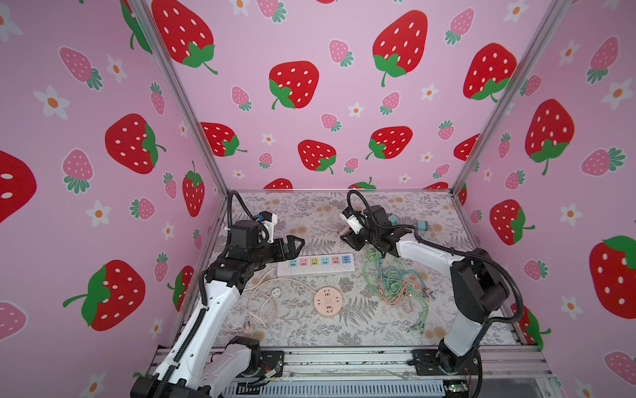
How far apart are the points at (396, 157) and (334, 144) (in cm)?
29.9
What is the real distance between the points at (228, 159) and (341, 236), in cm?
66.1
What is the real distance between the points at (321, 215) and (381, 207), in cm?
45.8
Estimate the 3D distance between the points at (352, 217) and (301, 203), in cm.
44.4
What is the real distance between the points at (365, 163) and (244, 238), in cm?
76.4
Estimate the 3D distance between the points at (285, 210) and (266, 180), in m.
0.20
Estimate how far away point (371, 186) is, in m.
1.26
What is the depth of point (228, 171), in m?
1.19
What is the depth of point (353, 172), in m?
1.20
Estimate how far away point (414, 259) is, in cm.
63.2
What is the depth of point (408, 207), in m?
1.18
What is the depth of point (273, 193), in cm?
123.8
